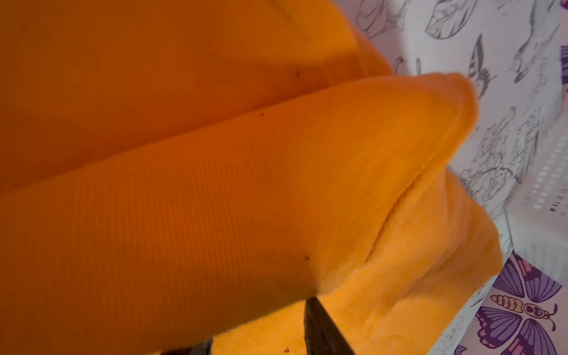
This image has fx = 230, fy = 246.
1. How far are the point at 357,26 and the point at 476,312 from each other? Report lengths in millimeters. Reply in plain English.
The point at 476,312 lies at a distance from the point at 357,26 of about 759 millimetres.
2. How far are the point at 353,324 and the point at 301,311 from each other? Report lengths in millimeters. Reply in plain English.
The point at 301,311 lies at a distance from the point at 353,324 of about 62 millimetres.
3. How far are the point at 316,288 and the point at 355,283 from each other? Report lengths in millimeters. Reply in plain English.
The point at 355,283 lies at a distance from the point at 316,288 of about 73 millimetres.
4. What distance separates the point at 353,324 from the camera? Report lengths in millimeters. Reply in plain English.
From the viewpoint of this photo, the point at 353,324 is 171 millimetres away.
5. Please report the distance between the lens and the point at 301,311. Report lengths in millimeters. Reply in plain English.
The distance between the camera and the point at 301,311 comes out to 132 millimetres.
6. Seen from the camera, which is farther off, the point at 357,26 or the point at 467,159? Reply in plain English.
For the point at 357,26 versus the point at 467,159, the deeper object is the point at 467,159.
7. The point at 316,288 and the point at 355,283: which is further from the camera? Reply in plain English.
Of the point at 316,288 and the point at 355,283, the more remote from the camera is the point at 355,283.
